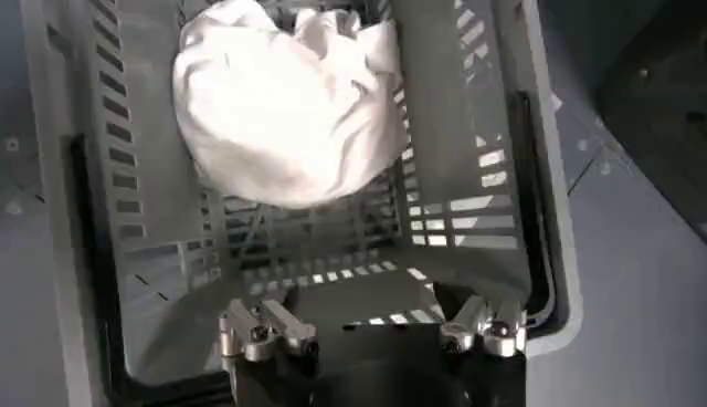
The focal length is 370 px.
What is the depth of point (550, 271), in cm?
23.7
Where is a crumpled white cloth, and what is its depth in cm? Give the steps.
Location: (289, 94)
Endpoints: (173, 104), (396, 104)
Span in pixels = 396 - 173 = 223 px
True span ≈ 22.4 cm
Distance from the camera = focal length × true span / span in pixels = 370 × 22.4 / 223 = 37.2 cm
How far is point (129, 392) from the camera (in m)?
0.197
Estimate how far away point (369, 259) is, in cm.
42.8
